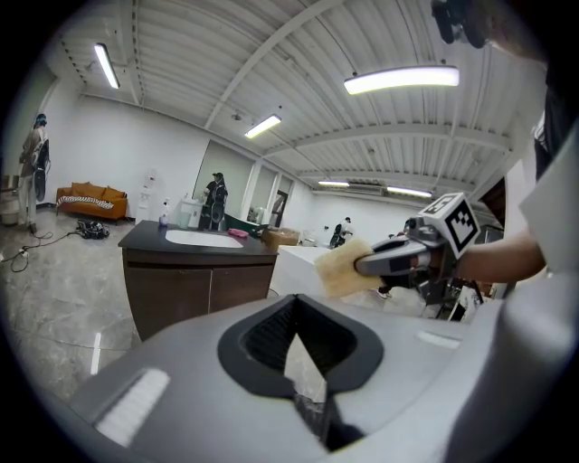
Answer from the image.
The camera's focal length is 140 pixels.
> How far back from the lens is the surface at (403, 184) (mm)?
The surface at (403, 184) sits about 3376 millimeters away.
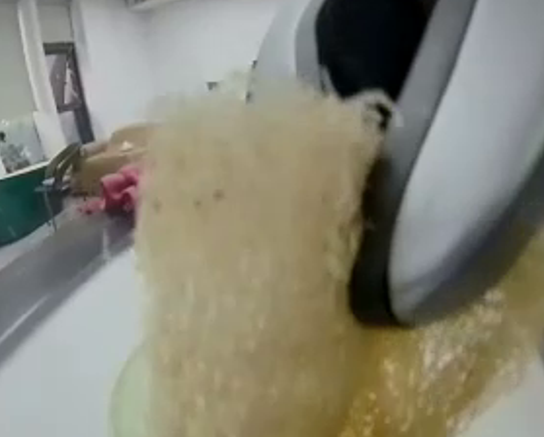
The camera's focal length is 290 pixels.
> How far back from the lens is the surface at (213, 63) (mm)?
The surface at (213, 63) sits about 4777 millimeters away.
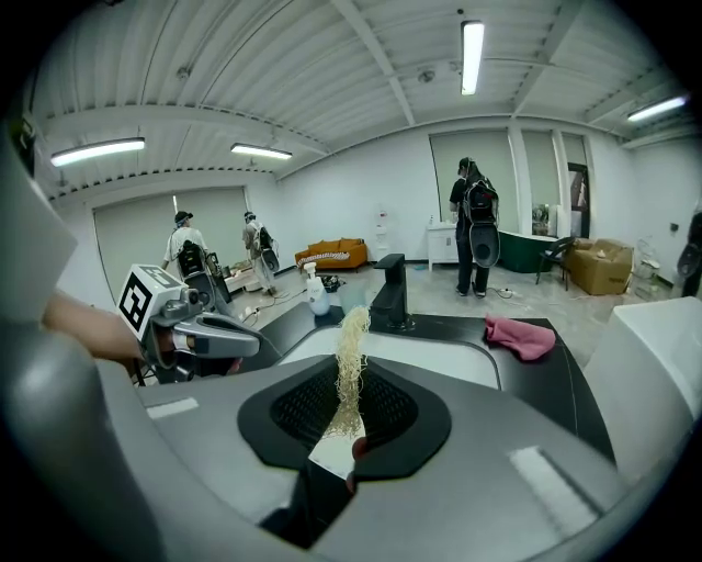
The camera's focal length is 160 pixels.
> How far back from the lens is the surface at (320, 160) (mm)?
The surface at (320, 160) sits about 3570 millimeters away.
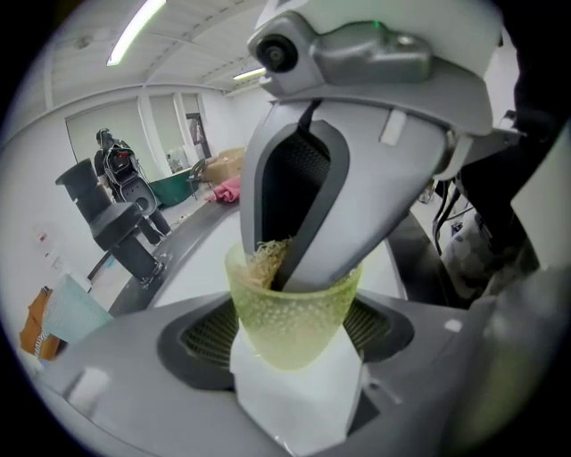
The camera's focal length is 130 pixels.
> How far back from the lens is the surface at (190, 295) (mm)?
The surface at (190, 295) sits about 150 millimeters away.
